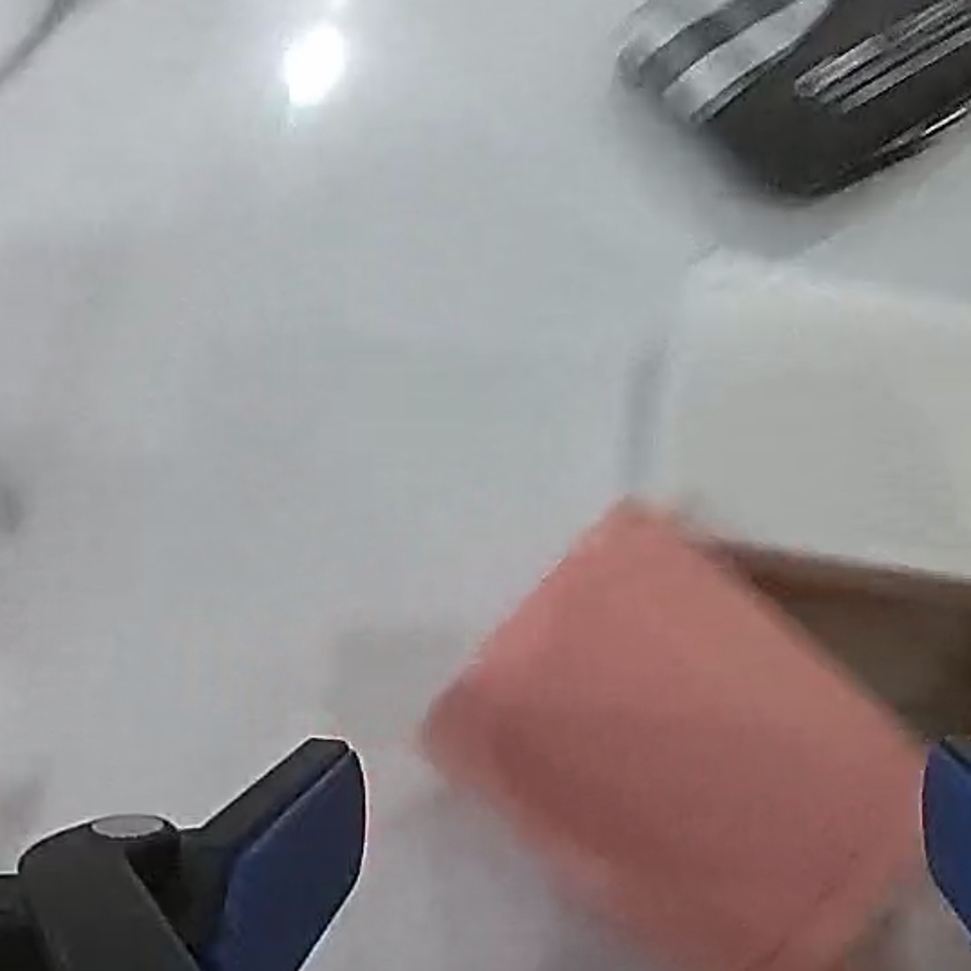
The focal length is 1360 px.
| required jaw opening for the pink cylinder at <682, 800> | 7 cm |
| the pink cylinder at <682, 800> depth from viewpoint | 19 cm |
